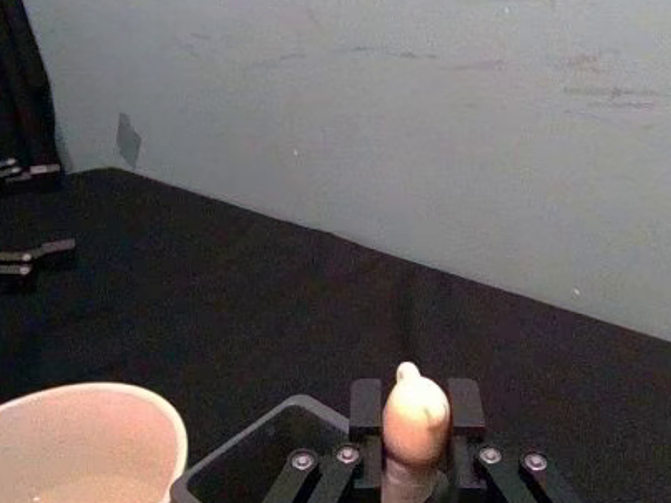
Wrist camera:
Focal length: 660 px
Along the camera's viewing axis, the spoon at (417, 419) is 148mm out.
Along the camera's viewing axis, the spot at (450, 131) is 481mm out.
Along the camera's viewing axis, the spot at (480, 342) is 442mm out.
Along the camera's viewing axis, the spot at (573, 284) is 460mm out.
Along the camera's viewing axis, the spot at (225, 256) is 615mm out.
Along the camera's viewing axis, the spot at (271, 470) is 221mm out.
